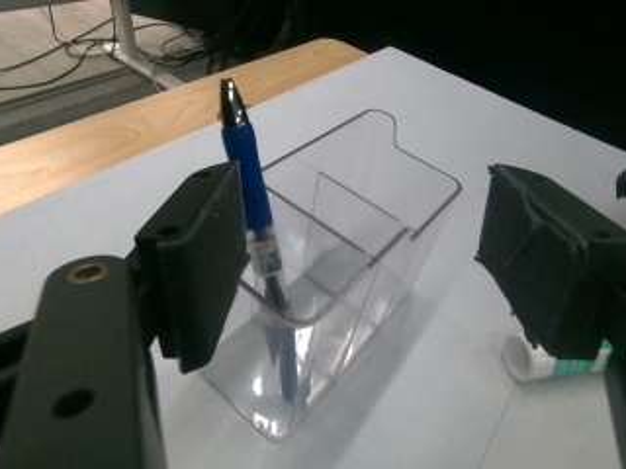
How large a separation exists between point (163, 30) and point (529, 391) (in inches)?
86.59

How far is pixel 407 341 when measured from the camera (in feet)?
0.78

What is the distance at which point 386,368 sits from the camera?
22.6 centimetres

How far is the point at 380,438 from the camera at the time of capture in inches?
7.87

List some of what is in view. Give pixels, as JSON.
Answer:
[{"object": "pen", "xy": [249, 184]}]

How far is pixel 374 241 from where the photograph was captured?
7.83 inches

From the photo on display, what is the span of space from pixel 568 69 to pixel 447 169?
734 millimetres

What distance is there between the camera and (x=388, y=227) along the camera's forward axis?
0.19m

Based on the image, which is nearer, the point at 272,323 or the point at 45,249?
the point at 272,323

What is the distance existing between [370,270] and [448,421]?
0.383ft

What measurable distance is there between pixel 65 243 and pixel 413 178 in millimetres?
207

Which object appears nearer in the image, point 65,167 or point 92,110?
point 65,167

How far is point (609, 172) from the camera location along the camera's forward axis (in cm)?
40.2

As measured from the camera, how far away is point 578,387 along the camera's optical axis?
23.0 centimetres

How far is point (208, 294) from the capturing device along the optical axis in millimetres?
87

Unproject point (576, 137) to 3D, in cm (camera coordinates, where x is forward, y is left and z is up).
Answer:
(44.5, -28.7, 10.6)

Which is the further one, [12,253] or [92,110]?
[92,110]

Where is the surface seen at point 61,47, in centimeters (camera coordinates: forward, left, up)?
(174.3, 100.1, 74.7)
